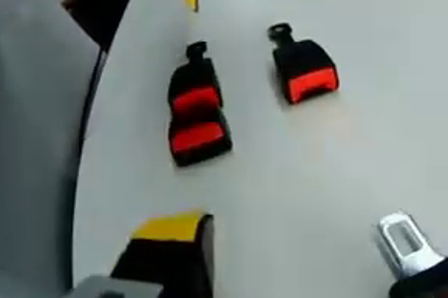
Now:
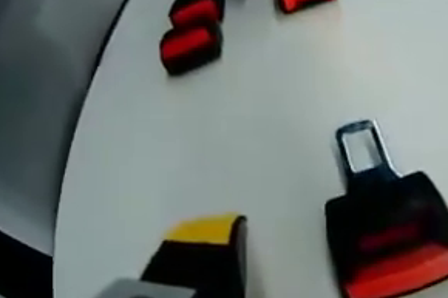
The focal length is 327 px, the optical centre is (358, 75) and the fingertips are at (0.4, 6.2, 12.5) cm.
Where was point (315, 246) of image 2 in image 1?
out of view
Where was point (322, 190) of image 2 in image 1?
[370, 275]
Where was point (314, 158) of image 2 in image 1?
[356, 249]
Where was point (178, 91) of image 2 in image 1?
[192, 186]
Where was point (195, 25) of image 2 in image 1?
[201, 116]
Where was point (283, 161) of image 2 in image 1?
[328, 253]
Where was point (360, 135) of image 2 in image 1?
[397, 226]
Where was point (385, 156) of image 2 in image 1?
[424, 242]
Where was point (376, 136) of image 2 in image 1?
[411, 226]
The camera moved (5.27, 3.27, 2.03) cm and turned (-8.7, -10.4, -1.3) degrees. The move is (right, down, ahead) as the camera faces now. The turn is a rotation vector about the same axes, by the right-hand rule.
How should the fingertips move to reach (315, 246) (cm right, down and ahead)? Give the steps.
Same point in image 1: out of view, so can't triangulate
Depth by eye: about 13.3 cm
Right of the camera: about -1.9 cm
Down from the camera: about 7.7 cm
Offset = (right, down, depth) - fingertips = (-1.9, 7.7, 13.3) - (0.4, 6.2, 12.5) = (-2.3, 1.5, 0.8) cm
Between the fingers? maybe
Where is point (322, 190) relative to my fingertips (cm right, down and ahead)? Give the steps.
Same point in image 1: (370, 275)
Lens distortion: noticeable, but triangulation still works here
With the camera's turn undone = (370, 275) rotated by (8.7, 10.4, 1.3) degrees = (424, 216)
Shift in x = 424 - 322 = 102 px
Pixels from centre = 424 - 358 = 66 px
Depth = (focal length * move right - pixels from centre * move ahead) / shift = (327 * 5.27 - 66 * 2.03) / 102 = (1723.29 - 133.98) / 102 = 1589.31 / 102 = 15.6 cm
Right of the camera: about -1.8 cm
Down from the camera: about 5.7 cm
Offset = (right, down, depth) - fingertips = (-1.8, 5.7, 15.6) - (0.4, 6.2, 12.5) = (-2.2, -0.5, 3.1) cm
Between the fingers? no
